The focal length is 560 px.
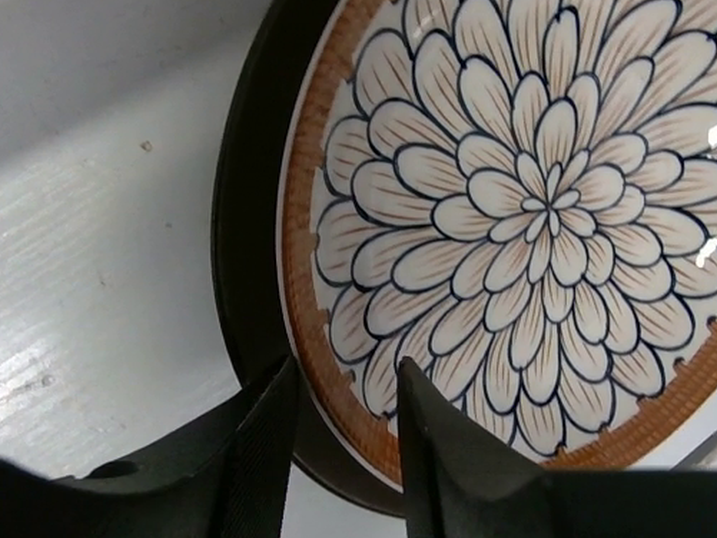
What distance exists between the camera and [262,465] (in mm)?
104

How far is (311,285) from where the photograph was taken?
0.507 ft

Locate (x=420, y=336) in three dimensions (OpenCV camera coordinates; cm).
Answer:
(2.0, 2.2, 18.4)

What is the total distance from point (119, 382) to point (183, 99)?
0.086 m

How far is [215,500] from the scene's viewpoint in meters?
0.075

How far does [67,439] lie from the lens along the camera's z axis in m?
0.168

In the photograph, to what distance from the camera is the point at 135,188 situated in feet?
0.514

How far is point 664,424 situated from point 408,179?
5.55 inches

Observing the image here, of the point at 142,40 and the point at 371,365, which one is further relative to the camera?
the point at 371,365

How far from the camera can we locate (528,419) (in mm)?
205

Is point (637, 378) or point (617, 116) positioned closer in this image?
point (617, 116)

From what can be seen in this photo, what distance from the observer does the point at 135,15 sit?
0.476 ft

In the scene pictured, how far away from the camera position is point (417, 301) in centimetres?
18.1

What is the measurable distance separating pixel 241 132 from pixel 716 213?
182 mm

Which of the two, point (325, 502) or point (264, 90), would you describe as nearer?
point (264, 90)

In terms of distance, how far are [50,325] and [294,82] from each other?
97mm

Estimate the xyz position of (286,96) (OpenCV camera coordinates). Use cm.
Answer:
(-1.7, -4.0, 13.2)
